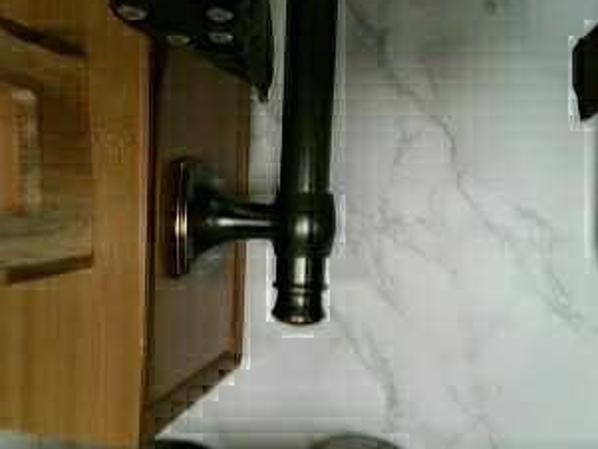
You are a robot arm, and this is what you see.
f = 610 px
Can you tell me whether pixel 483,52 or pixel 165,120 is closer to the camera? Pixel 165,120 is closer to the camera.
From where the camera stands, is pixel 527,279 or pixel 76,72 closer? That would be pixel 76,72.
Camera distance of pixel 193,300? It's 276 mm away.
How far would I have to move to get from pixel 193,300 to pixel 483,52 in a straight line? Roughly 192 mm.
Not the pixel distance, the real one: how far is pixel 386,382 from pixel 527,279? roughly 93 mm
Is pixel 243,187 out past 100 mm from the camera? Yes
Any idea how far pixel 165,120 is from pixel 76,72? It comes to 36 mm.
Give me the depth of pixel 386,382. Depth: 335 mm.
